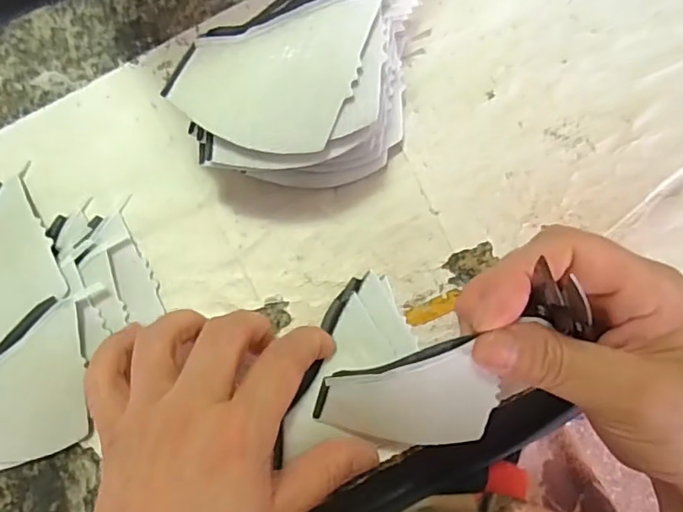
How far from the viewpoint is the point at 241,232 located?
0.987 feet

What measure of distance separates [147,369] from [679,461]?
21.2 centimetres

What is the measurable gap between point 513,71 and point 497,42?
1.8cm

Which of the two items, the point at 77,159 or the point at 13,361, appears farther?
the point at 77,159

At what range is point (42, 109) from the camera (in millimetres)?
302

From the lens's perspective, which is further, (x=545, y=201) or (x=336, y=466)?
(x=545, y=201)

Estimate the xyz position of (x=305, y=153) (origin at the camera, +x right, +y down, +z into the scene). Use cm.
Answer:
(-1.6, -4.4, 25.5)

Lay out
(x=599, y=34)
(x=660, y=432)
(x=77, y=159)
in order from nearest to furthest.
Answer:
1. (x=660, y=432)
2. (x=77, y=159)
3. (x=599, y=34)

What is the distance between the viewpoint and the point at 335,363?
29.1 centimetres

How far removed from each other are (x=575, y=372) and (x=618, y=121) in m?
0.174

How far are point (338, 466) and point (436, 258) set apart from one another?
0.390 feet

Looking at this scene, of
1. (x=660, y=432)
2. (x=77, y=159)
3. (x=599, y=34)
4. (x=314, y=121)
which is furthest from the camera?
(x=599, y=34)

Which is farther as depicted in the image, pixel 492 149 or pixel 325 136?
pixel 492 149

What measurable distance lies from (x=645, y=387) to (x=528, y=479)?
23.3 centimetres

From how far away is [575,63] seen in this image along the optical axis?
327 mm

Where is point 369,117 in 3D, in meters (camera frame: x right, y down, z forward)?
(0.012, -0.060, 0.257)

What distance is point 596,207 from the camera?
319 mm

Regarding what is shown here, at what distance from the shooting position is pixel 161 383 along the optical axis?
0.795 feet

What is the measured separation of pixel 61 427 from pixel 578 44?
340 millimetres

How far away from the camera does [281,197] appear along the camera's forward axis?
0.305 metres

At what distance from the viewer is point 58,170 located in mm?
298

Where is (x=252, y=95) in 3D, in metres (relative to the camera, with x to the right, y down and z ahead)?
(-0.038, -0.067, 0.246)

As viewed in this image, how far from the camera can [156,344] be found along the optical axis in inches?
9.70
